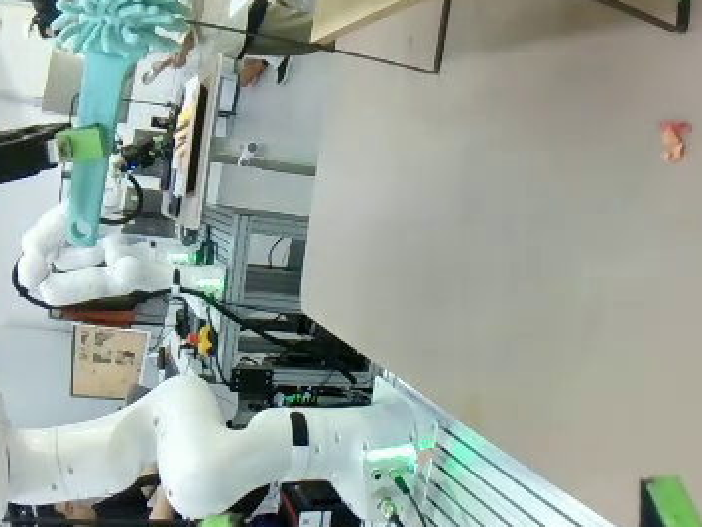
If I'm looking through this camera, how far away is the spot at [651, 20]? Measure in inches. Approximately 18.1 inches.
If I'm looking through this camera, how far away is the spot at [492, 102]? Measure in inches. Approximately 28.2 inches.
If I'm looking through this camera, how far away is the spot at [54, 84]? Measure in inches. Approximately 215.2 inches.
If I'm looking through this camera, how far away is the spot at [415, 331]? Measure in inches. Approximately 32.8 inches.
If I'm looking through this camera, how far away is the spot at [328, 236]? Measure in inches. Approximately 45.0 inches.
